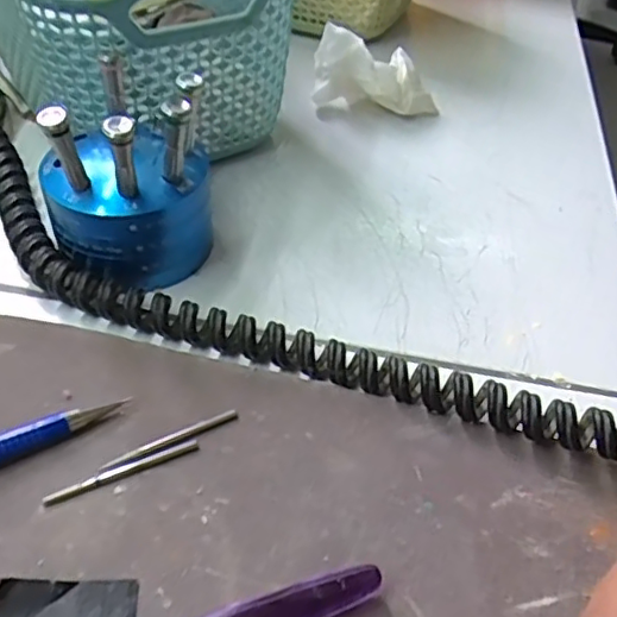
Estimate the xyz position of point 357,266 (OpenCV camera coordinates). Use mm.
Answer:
(20, -17, 276)

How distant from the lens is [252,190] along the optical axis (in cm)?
30.6

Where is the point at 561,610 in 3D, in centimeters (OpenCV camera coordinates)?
(6.5, 7.8, 17.8)

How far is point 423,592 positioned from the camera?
0.591ft

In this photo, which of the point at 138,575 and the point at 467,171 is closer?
the point at 138,575

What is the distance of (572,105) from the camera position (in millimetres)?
383

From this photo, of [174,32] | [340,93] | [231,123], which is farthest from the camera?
[340,93]

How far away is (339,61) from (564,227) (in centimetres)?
13.7

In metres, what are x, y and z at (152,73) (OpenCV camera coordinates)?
(-0.059, -0.089, 0.261)

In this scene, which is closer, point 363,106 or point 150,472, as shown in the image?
point 150,472

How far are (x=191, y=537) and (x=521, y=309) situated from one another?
0.15 m

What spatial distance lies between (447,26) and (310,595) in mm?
394

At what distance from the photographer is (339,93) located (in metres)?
0.35

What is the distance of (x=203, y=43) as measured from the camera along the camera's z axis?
0.27 metres

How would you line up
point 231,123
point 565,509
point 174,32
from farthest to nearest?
point 231,123
point 174,32
point 565,509

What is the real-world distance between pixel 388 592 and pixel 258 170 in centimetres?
19.8

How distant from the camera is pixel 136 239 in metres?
0.24

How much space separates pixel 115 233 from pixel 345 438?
0.10 m

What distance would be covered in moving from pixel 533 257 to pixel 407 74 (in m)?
0.12

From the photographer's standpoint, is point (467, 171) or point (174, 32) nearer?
point (174, 32)

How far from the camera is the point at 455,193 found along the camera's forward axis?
311 millimetres

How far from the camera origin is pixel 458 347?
9.76 inches

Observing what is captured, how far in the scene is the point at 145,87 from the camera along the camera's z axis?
0.870 ft
